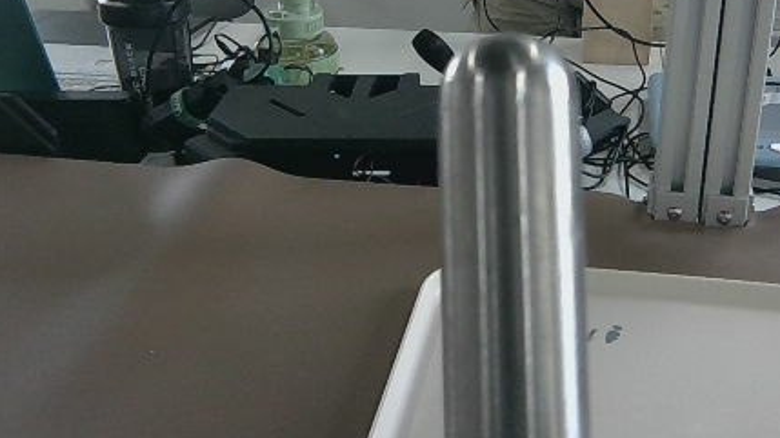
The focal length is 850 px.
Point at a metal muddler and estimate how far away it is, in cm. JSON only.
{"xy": [508, 153], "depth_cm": 10.0}
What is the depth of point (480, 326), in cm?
9.7
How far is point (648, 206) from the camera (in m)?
0.587
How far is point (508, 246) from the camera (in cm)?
9.8
